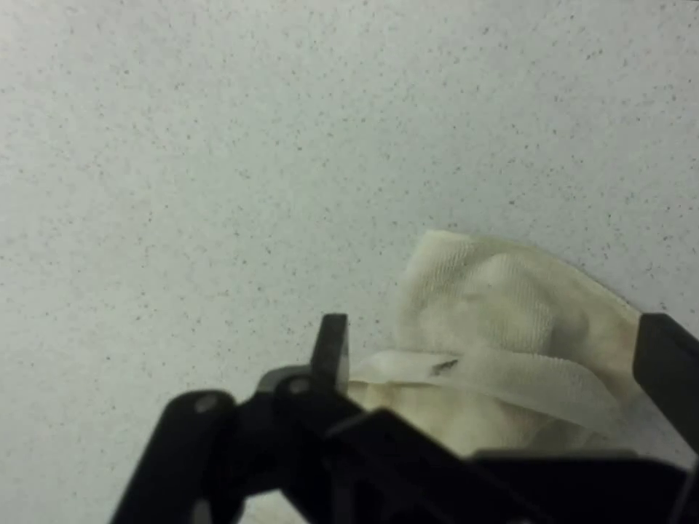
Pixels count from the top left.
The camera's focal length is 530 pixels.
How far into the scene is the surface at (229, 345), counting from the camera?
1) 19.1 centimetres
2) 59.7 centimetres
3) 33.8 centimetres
3
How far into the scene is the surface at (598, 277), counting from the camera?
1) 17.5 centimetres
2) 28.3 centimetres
2
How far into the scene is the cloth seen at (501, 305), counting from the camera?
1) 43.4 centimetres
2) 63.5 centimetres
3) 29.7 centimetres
3
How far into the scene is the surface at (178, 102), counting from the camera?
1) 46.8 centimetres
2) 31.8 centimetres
2
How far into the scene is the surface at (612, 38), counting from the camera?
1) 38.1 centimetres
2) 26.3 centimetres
2
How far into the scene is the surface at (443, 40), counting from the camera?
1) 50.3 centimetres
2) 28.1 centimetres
2
